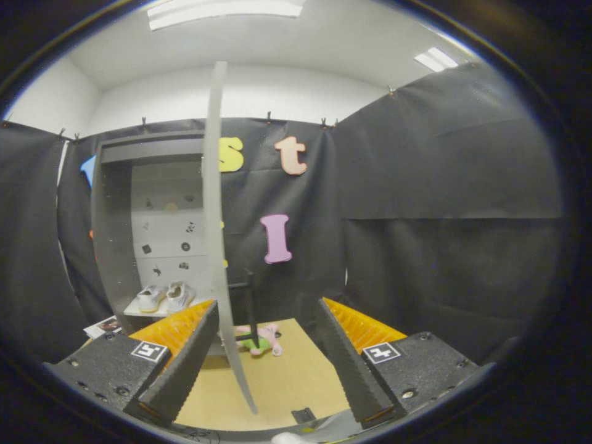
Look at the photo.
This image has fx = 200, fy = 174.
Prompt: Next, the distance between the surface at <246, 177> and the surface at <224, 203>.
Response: 201 millimeters.

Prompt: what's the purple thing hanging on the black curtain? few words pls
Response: a letter I

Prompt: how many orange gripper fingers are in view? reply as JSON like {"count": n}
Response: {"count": 2}

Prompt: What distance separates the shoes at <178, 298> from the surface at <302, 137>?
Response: 1157 millimeters.

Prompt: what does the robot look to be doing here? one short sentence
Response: It seems to be opening or closing the door of a grey cabinet with shoes inside.

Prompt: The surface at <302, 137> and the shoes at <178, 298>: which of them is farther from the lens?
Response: The surface at <302, 137>.

